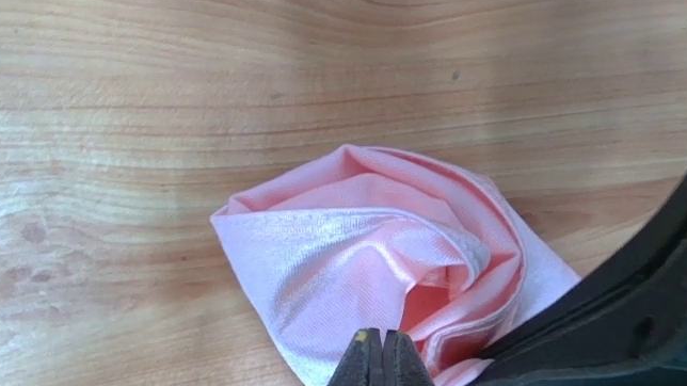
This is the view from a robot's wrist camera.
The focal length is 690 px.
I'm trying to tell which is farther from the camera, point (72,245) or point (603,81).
Point (603,81)

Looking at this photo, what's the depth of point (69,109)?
18.0 centimetres

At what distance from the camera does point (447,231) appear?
16.7 centimetres

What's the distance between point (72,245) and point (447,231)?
9.6 centimetres

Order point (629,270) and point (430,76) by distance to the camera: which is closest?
Point (629,270)

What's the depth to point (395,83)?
20.3 centimetres

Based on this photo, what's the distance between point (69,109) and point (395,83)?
8.7 centimetres

